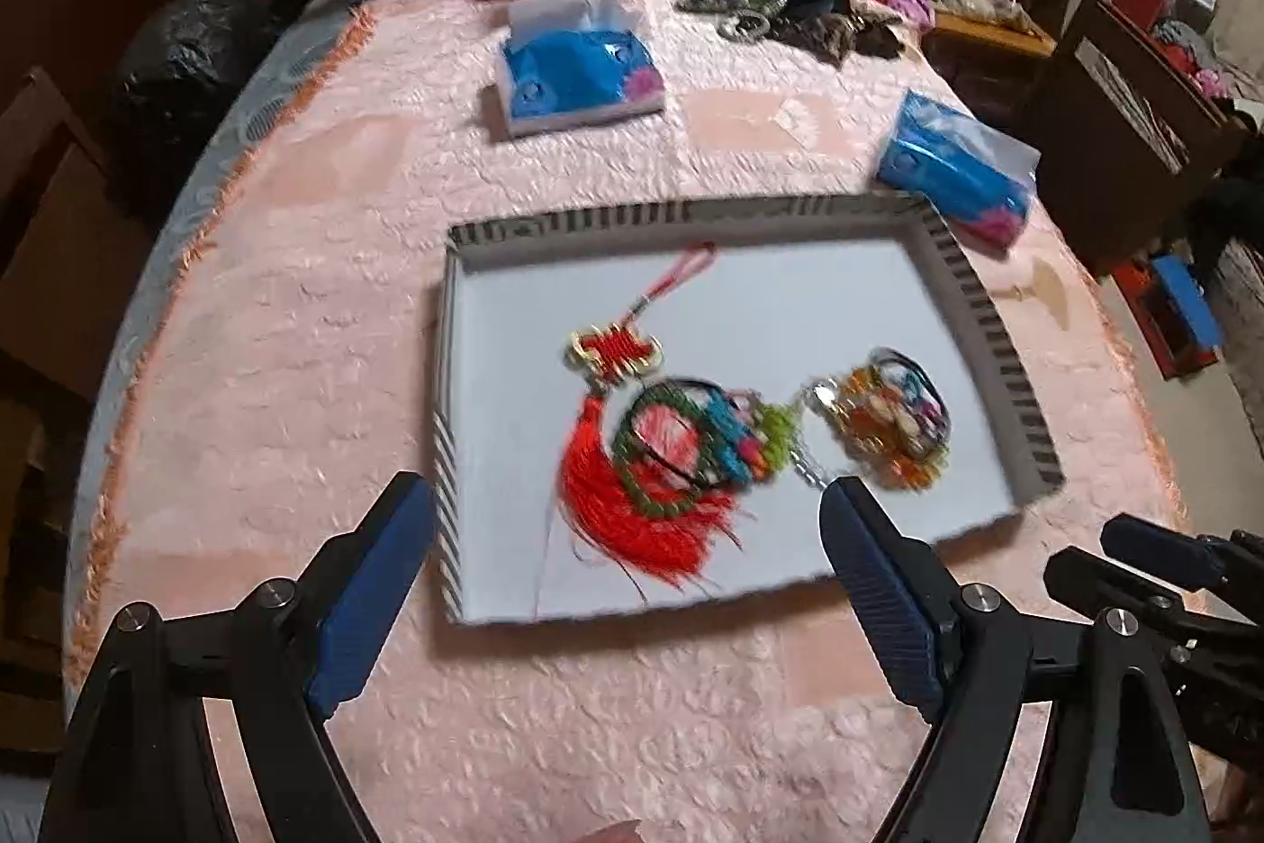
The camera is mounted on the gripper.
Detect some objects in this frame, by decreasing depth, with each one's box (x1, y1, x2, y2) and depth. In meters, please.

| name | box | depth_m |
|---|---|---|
| blue tissue pack | [500, 29, 664, 136] | 0.404 |
| blue tissue pack | [877, 92, 1039, 249] | 0.354 |
| white cardboard tray | [434, 192, 1063, 624] | 0.341 |
| red tassel ornament | [558, 243, 735, 586] | 0.264 |

